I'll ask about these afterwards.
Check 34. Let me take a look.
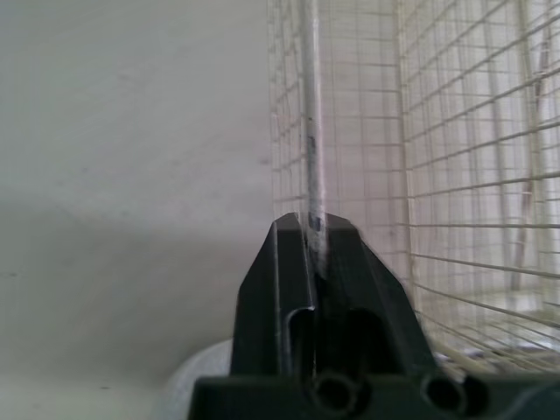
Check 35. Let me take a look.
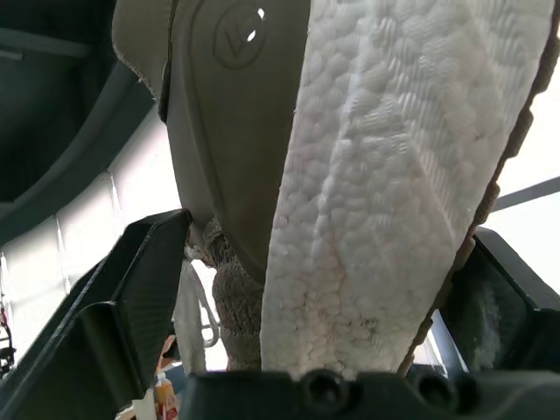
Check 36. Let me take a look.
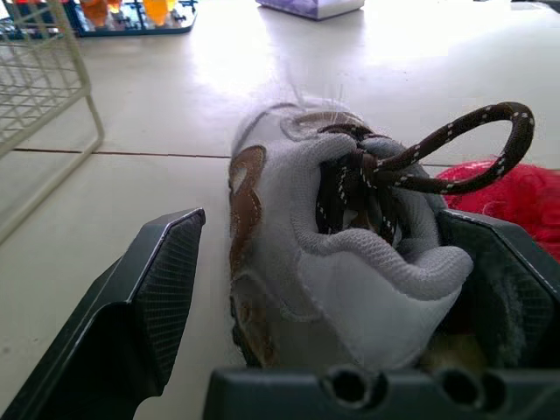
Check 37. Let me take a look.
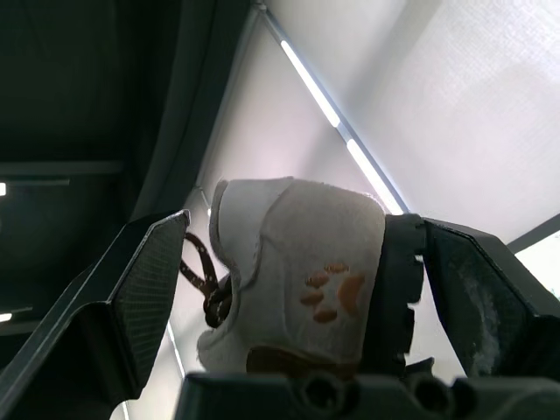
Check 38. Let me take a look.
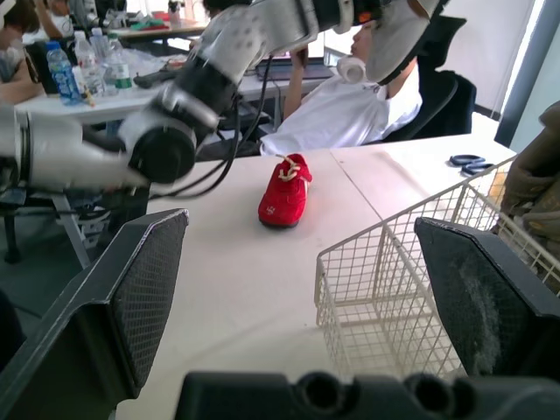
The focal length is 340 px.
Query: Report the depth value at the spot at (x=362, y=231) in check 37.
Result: 9.2 centimeters
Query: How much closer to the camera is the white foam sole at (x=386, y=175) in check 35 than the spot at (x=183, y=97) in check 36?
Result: 22.0 centimeters
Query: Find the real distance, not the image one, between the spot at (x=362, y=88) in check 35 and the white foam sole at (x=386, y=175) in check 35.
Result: 1.6 centimeters
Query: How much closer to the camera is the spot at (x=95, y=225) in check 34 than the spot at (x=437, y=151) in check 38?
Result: 59.8 centimeters
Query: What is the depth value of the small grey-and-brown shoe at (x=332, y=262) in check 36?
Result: 7.0 centimeters
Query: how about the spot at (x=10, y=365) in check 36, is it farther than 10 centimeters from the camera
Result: Yep
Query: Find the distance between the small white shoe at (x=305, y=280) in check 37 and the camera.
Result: 8.5 centimeters
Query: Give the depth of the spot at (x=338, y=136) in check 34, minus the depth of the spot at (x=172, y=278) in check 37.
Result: 9.6 centimeters
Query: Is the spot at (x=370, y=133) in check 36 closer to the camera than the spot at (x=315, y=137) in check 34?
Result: Nope
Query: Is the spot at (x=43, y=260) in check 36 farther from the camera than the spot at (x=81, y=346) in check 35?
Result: Yep
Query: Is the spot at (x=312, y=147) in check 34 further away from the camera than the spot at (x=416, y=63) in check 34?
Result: Nope
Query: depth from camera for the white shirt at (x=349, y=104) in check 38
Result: 105.3 centimeters
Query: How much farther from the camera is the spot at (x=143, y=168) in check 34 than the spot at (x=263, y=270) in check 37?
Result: 8.5 centimeters
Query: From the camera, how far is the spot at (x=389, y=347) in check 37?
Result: 7.8 centimeters
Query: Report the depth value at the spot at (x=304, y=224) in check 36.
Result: 7.9 centimeters
